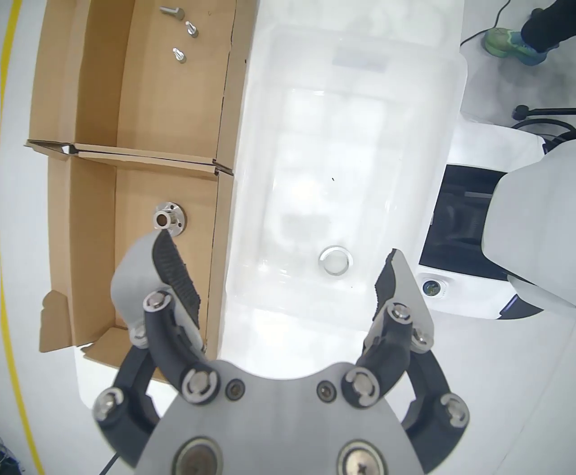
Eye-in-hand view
Q1. Let me know whether pixel (249, 47) is farther from the camera than 200 millimetres.
A1. Yep

Q2. Estimate the camera's range to pixel (330, 218).
A2. 315 millimetres

Q3. What is the depth value of pixel (480, 400)?
A3. 1003 millimetres

Q4. Is pixel (128, 344) or is pixel (179, 164) the farther one from the camera?
A4. Pixel (128, 344)

Q5. please estimate depth for pixel (374, 232)
A5. 311 millimetres

Q6. Find the depth of pixel (212, 83).
A6. 308 millimetres

Q7. How far apart, point to point, are pixel (249, 47) and pixel (212, 83)?
A7. 72 millimetres

